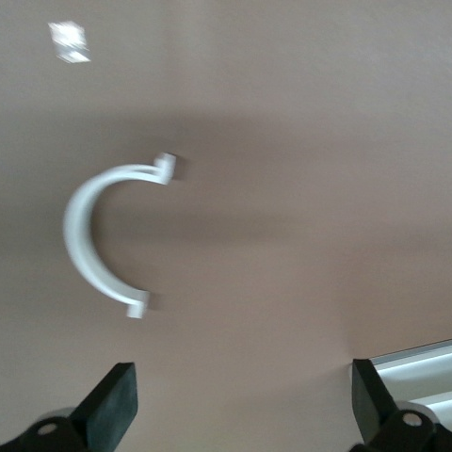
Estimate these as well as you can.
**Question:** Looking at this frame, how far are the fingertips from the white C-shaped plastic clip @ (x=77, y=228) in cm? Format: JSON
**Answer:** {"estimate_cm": 31.5}

